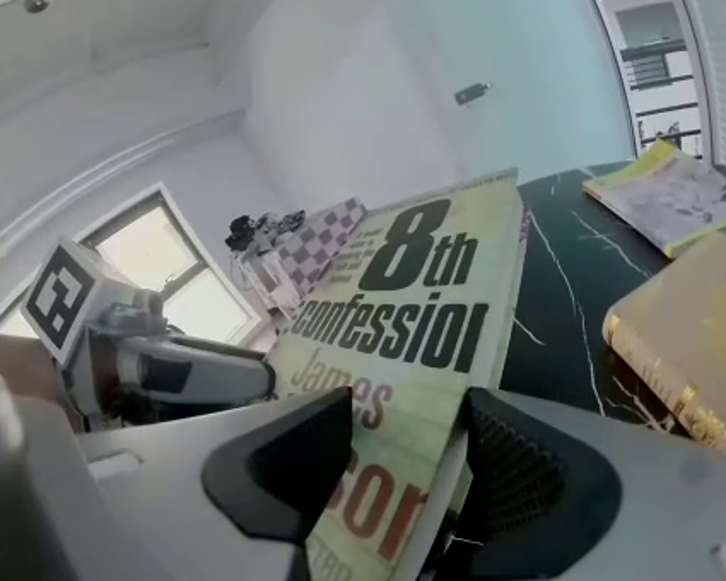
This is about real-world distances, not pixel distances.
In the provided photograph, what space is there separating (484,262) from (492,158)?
1625 mm

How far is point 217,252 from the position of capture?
2565 mm

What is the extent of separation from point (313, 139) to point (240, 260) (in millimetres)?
1297

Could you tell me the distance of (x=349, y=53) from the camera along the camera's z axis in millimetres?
1372

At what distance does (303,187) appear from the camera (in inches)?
100.47

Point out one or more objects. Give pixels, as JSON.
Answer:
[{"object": "cover", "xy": [407, 296]}]

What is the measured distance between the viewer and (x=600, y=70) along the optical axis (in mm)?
664

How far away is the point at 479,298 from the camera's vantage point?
0.368 ft

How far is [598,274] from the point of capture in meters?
0.218

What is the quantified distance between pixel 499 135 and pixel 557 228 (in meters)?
1.305

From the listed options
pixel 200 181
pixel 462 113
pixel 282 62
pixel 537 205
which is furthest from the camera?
pixel 200 181

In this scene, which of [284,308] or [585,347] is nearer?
[585,347]

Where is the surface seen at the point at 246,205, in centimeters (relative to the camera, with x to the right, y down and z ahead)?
(-130.1, -89.5, 271.0)

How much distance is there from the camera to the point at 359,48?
1312mm

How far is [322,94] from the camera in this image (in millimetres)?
1718

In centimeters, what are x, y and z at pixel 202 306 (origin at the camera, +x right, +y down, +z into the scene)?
(-174.4, 19.8, 268.8)

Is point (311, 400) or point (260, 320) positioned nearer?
point (311, 400)

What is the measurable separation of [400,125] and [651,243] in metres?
1.737
